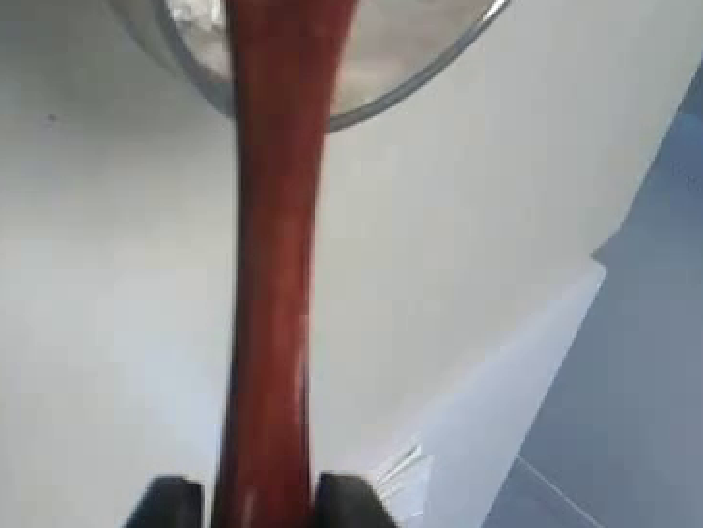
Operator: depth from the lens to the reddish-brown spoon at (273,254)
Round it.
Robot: About 9cm from the camera.
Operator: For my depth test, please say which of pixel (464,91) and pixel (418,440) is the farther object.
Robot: Pixel (418,440) is more distant.
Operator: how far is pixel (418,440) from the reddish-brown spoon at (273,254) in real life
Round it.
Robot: Looks like 56cm.
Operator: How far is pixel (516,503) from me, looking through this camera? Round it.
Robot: It's 159cm away.
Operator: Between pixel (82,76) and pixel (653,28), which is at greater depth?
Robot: Pixel (653,28) is the more distant one.
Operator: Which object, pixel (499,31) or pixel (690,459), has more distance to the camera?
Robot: I'd go with pixel (690,459).
